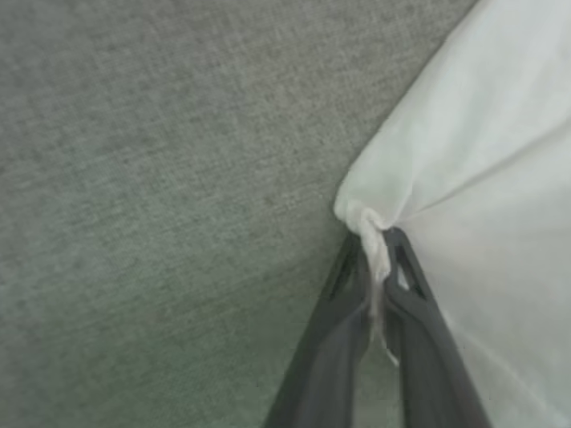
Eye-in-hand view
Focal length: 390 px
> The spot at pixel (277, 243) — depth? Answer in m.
0.086 m
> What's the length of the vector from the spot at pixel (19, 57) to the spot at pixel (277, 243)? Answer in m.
0.058 m
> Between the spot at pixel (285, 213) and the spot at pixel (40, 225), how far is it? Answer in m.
0.048 m
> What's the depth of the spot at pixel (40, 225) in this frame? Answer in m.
0.087 m
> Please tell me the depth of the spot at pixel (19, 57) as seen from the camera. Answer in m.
0.079 m
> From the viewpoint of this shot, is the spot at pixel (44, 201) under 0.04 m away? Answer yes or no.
no
